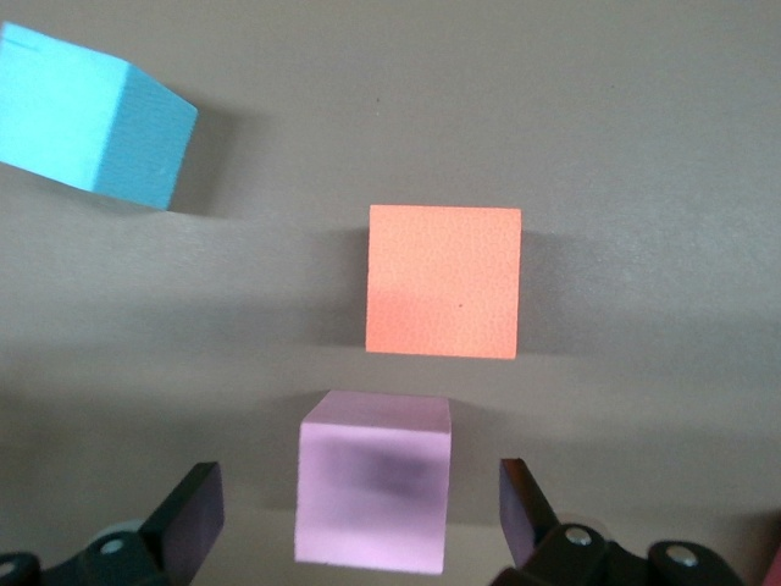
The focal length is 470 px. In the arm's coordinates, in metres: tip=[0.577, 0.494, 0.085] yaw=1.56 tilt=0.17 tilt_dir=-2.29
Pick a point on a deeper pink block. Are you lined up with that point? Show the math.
Deeper pink block: at (372, 451)
Going straight down, the gripper lands at: (372, 446)
Error right in the picture ≈ 0.000 m
Error up in the picture ≈ -0.001 m
Picture right, in the arm's axes = (cos(yaw), sin(yaw)) = (cos(1.56), sin(1.56)) = (0.011, 1.000)
Picture up, in the arm's axes = (-sin(yaw), cos(yaw)) = (-1.000, 0.011)
Move = error right × picture right + error up × picture up = 0.000 × (0.011, 1.000) + (-0.001) × (-1.000, 0.011) = (0.001, 0.000) m
Goal = tip + move = (0.577, 0.494) + (0.001, 0.000) = (0.578, 0.494) m
Length of the move = √(0.001² + 0.000²) = 0.001 m
Lined up (within 0.02 m)? 0.001 < 0.02, so yes
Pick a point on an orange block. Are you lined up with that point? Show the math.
Orange block: at (443, 263)
Going straight down, the gripper lands at: (372, 446)
Error right in the picture ≈ 0.028 m
Error up in the picture ≈ 0.072 m
Picture right, in the arm's axes = (cos(yaw), sin(yaw)) = (cos(1.56), sin(1.56)) = (0.011, 1.000)
Picture up, in the arm's axes = (-sin(yaw), cos(yaw)) = (-1.000, 0.011)
Move = error right × picture right + error up × picture up = 0.028 × (0.011, 1.000) + 0.072 × (-1.000, 0.011) = (-0.072, 0.029) m
Goal = tip + move = (0.577, 0.494) + (-0.072, 0.029) = (0.505, 0.523) m
Length of the move = √((-0.072)² + 0.029²) = 0.078 m
Lined up (within 0.02 m)? 0.078 ≥ 0.02, so no
